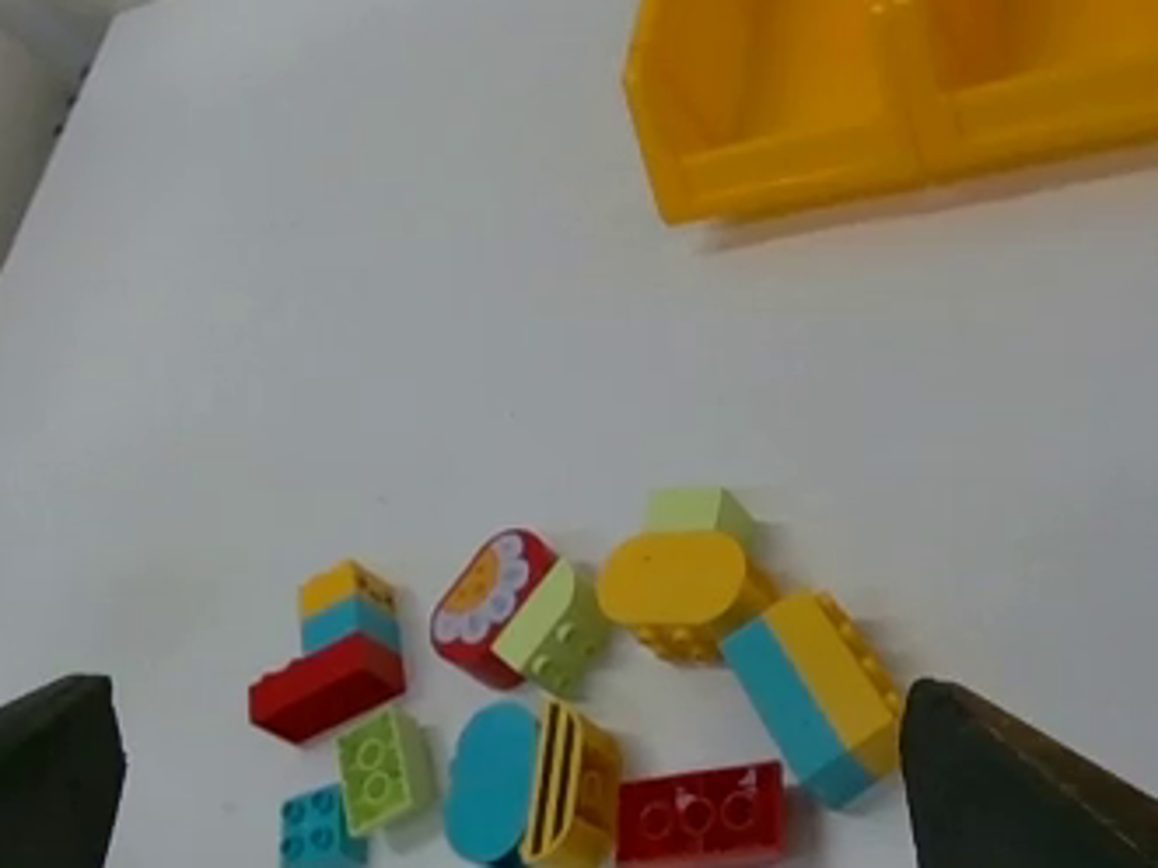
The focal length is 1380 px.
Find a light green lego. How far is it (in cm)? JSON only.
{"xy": [383, 754], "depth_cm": 56.6}
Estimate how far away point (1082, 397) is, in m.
0.495
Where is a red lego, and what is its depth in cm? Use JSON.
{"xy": [718, 817], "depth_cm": 47.7}
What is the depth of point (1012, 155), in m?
0.542
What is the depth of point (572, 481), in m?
0.605
